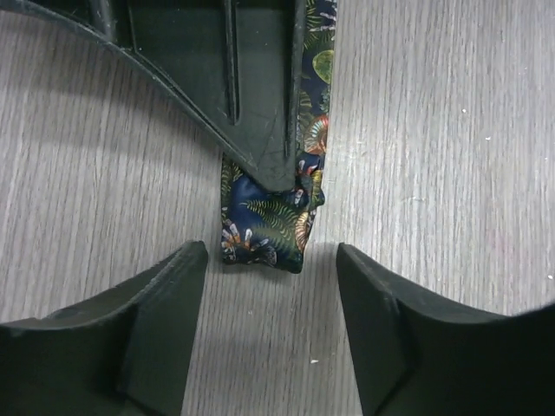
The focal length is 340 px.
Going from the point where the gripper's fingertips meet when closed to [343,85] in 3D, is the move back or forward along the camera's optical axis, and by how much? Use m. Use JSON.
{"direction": "forward", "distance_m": 0.019}

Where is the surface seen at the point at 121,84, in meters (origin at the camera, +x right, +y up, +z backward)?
(-0.074, 0.059, -0.160)

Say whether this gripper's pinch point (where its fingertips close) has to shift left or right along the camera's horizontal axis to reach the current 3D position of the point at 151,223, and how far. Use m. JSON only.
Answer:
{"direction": "left", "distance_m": 0.054}

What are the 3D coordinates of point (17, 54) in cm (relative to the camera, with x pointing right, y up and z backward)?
(-12.1, 7.2, -15.7)

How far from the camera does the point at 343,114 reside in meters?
0.17

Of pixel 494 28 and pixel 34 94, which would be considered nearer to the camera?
pixel 34 94

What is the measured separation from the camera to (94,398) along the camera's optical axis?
0.06 m

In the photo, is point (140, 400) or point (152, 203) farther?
point (152, 203)

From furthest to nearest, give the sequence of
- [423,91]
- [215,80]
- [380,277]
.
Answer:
[423,91]
[215,80]
[380,277]

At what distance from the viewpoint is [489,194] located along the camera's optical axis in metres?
0.17

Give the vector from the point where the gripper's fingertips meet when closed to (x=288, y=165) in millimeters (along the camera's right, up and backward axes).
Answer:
(7, 36, 10)

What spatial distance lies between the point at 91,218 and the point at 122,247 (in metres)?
0.02

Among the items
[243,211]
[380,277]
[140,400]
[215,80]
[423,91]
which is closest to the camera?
[140,400]

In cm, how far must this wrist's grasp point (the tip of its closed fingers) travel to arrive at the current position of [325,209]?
3.4

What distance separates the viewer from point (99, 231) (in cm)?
15.1

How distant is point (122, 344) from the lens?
0.07 metres

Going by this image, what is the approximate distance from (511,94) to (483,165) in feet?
0.14

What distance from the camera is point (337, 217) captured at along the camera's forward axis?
0.527ft

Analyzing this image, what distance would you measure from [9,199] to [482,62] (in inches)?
9.41

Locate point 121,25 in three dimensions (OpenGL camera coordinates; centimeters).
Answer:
(-5.0, 5.9, -10.8)

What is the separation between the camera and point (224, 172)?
0.15 m

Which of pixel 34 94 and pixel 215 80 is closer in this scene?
pixel 215 80

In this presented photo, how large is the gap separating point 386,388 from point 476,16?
0.19m

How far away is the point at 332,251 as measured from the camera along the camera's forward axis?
159 millimetres

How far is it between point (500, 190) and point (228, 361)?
155 millimetres

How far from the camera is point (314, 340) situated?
0.15m

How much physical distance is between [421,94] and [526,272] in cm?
10.2
